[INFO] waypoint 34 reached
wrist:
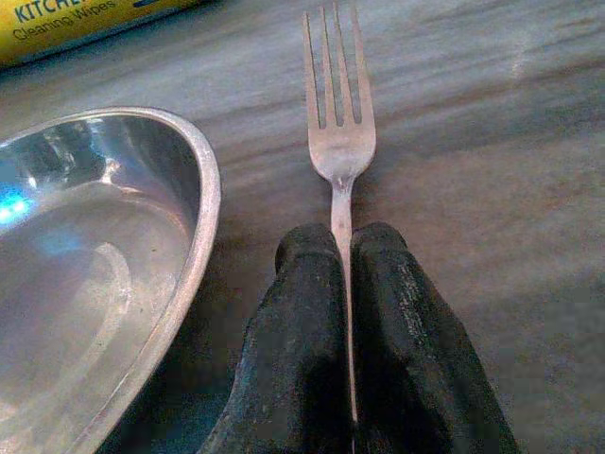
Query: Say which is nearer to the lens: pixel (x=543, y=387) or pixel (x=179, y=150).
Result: pixel (x=543, y=387)
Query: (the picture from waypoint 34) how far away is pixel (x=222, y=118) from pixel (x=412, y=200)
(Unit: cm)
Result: 10.3 cm
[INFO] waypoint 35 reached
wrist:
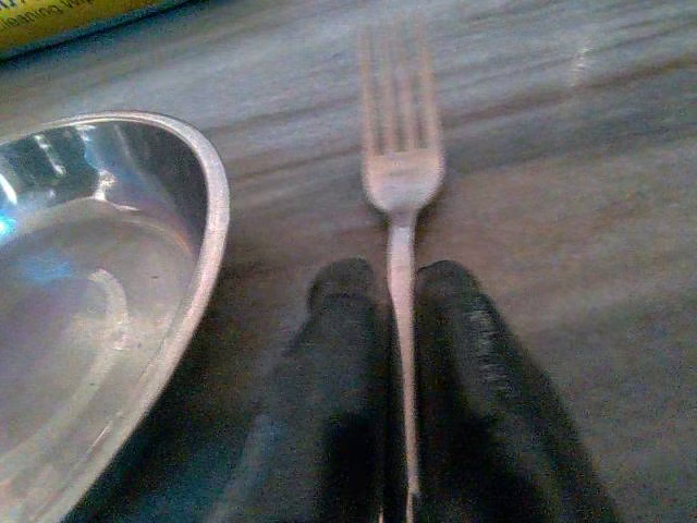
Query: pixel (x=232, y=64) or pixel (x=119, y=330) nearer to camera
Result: pixel (x=119, y=330)
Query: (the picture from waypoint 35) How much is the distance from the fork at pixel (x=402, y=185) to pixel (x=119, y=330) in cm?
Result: 8.9 cm
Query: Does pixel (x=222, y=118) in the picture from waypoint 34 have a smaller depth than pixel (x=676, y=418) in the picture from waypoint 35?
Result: no
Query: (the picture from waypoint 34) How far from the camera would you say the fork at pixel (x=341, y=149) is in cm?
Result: 13.3 cm
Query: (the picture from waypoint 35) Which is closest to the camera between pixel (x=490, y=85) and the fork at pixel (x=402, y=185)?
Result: the fork at pixel (x=402, y=185)
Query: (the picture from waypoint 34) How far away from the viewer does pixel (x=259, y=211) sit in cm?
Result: 12.7 cm
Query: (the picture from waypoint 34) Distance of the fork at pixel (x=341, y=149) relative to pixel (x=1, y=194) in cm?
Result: 13.8 cm
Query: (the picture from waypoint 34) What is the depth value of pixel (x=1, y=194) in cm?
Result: 15.4 cm
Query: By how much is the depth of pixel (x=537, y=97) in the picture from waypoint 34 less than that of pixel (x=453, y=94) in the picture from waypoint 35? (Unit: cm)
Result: 2.3 cm
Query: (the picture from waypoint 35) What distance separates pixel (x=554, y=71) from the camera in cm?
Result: 15.0 cm
